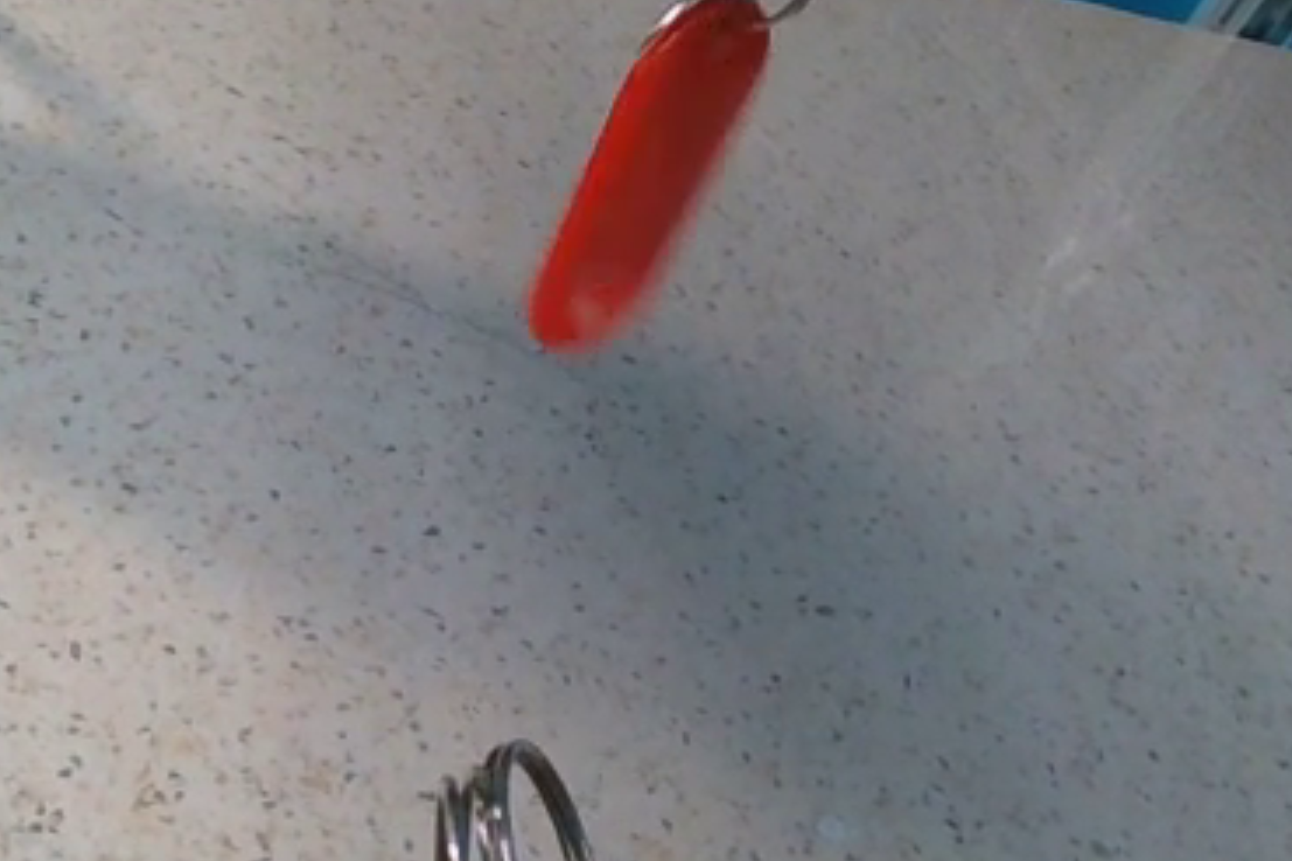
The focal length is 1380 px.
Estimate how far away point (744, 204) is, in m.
0.48
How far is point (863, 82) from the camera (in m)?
0.56
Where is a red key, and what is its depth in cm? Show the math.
Position in the image: (691, 85)
Opposite edges: (598, 147), (697, 191)
Apparent size = sqrt((697 - 598)^2 + (191 - 147)^2) = 108 px
Actual size ≈ 1.2 cm
Depth = focal length * actual size / apparent size = 1380 * 1.2 / 108 = 15.3 cm
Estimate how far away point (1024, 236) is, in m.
0.51
